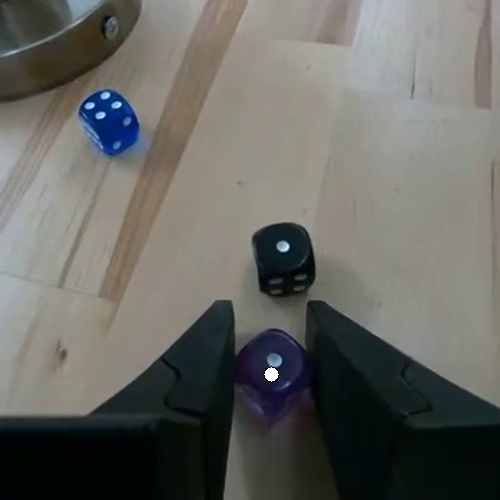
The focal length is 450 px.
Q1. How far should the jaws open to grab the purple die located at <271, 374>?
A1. I'd estimate 15 millimetres.

